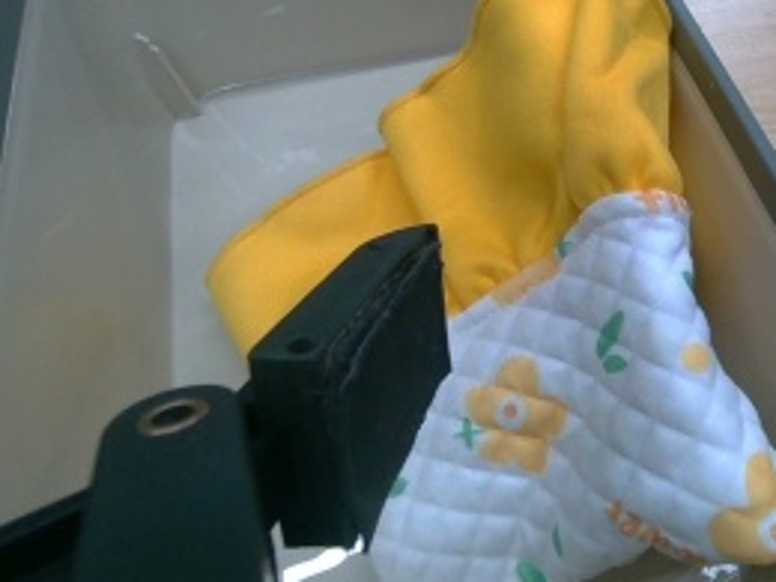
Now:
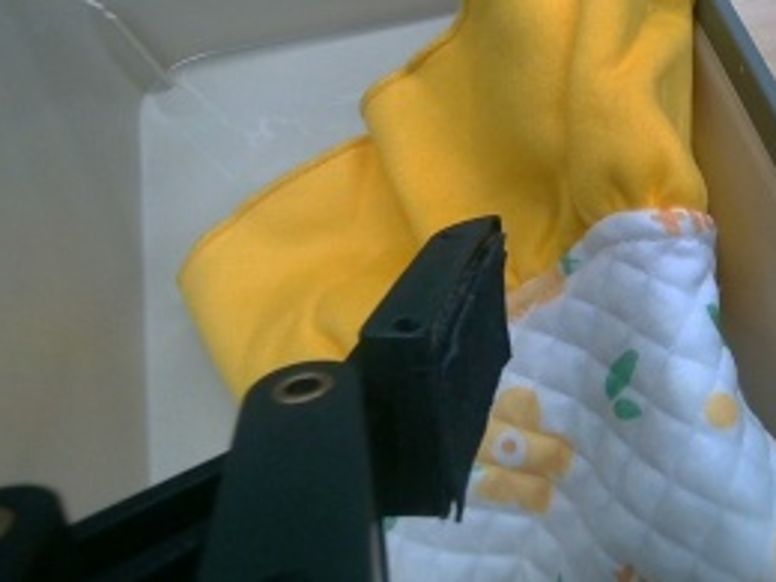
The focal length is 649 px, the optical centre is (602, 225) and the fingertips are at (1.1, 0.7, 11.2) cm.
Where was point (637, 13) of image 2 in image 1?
[621, 35]
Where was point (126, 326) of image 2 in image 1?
[156, 323]
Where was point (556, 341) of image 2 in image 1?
[553, 315]
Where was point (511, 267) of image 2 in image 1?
[512, 257]
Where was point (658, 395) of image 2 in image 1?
[641, 347]
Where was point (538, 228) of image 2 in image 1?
[537, 221]
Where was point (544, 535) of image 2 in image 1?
[541, 493]
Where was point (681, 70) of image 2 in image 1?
[660, 82]
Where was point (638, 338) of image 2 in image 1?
[625, 300]
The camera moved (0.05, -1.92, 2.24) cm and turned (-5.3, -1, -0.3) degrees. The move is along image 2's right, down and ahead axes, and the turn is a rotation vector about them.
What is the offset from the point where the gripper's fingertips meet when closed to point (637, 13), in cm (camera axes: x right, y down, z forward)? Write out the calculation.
In image 1: (621, 35)
Lens distortion: small
Without the rotation = (621, 35) rotated by (5.3, 1, 0.3) degrees = (634, -32)
Disparity in y = -32 - 13 = -45 px
Pixels from centre = -32 - 225 = -257 px
Depth = (focal length * move down - pixels from centre * move ahead) / disparity = (649 * (-1.92) - (-257) * 2.24) / (-45) = (-1246.08 - (-575.68)) / (-45) = -670.4 / (-45) = 14.9 cm
Right of the camera = (x - centre x) * depth / focal length = (637 - 602) * 14.9 / 649 = 0.8 cm
Down from the camera = (y - centre y) * depth / focal length = (13 - 225) * 14.9 / 649 = -4.9 cm
Offset = (right, down, depth) - fingertips = (0.8, -4.9, 14.9) - (1.1, 0.7, 11.2) = (-0.3, -5.6, 3.7) cm
Is that point where the fingertips would close? no
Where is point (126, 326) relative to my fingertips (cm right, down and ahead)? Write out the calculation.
In image 1: (156, 323)
Lens distortion: small
Without the rotation = (156, 323) rotated by (5.3, 1, 0.3) degrees = (176, 259)
Disparity in y = 259 - 326 = -67 px
Pixels from centre = 259 - 225 = 34 px
Depth = (focal length * move down - pixels from centre * move ahead) / disparity = (649 * (-1.92) - 34 * 2.24) / (-67) = (-1246.08 - 76.16) / (-67) = -1322.24 / (-67) = 19.7 cm
Right of the camera: about -14.7 cm
Down from the camera: about 3.1 cm
Offset = (right, down, depth) - fingertips = (-14.7, 3.1, 19.7) - (1.1, 0.7, 11.2) = (-15.8, 2.4, 8.5) cm
Is that point where the fingertips would close? no
